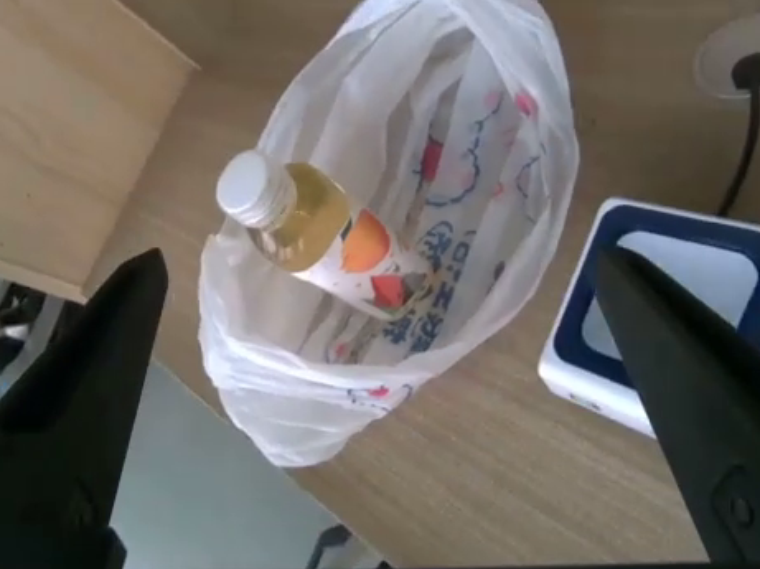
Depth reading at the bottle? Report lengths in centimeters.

31.3 cm.

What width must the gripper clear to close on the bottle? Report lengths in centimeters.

5.7 cm.

